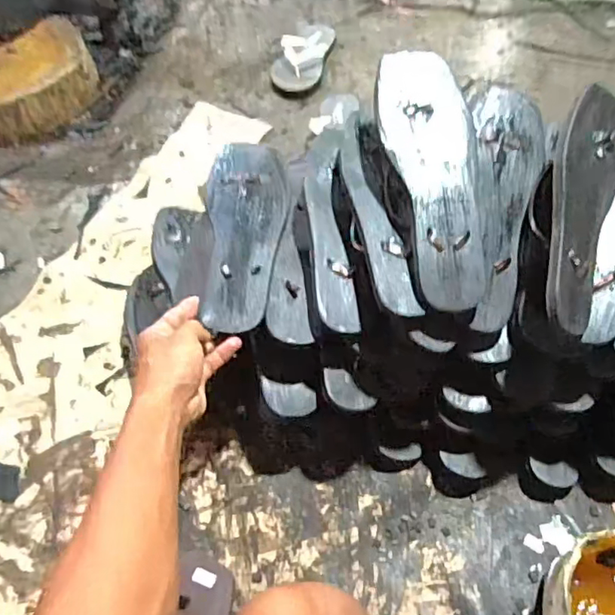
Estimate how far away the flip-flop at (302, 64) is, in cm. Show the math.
Edges: (314, 25), (287, 95)
Physical span ≈ 16.0 cm
Span in the image = √((314 - 287)² + (95 - 25)²) = 75 px
Focal length ≈ 560 px
Depth = focal length × physical span / span in the image = 560 × 16.0 / 75 = 119.5 cm
